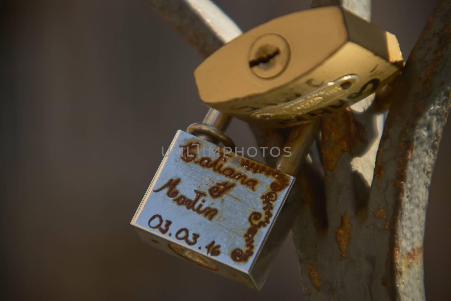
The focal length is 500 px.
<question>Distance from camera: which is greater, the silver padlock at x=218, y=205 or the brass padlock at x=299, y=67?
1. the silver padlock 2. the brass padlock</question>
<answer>1</answer>
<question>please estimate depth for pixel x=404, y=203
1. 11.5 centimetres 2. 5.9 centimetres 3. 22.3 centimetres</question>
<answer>1</answer>
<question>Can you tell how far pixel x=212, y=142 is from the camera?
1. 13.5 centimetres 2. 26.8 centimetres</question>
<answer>1</answer>
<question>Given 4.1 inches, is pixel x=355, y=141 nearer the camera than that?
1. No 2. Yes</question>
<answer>1</answer>
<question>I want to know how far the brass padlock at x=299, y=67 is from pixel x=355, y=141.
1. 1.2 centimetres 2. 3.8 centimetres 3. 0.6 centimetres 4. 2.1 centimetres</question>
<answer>2</answer>
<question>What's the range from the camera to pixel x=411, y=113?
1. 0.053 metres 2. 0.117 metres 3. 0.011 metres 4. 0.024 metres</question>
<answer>2</answer>
